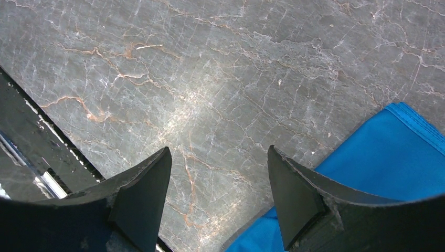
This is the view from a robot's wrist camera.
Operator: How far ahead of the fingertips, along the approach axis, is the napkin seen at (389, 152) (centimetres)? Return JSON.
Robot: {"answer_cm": 2.9}
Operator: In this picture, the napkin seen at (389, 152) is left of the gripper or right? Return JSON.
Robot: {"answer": "right"}
